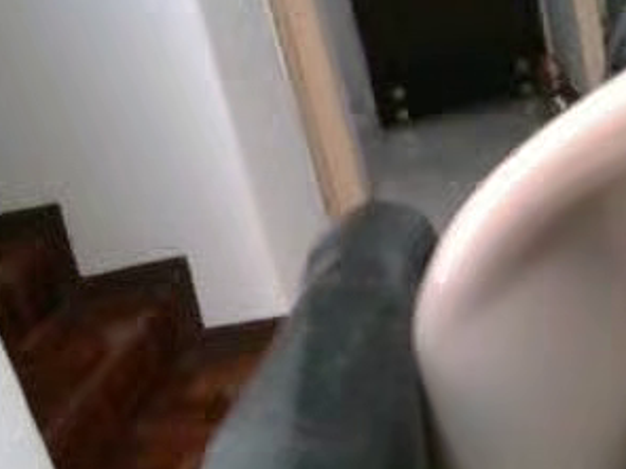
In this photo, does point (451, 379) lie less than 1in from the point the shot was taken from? no
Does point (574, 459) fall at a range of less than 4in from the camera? yes
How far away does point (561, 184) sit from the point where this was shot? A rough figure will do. approx. 2in
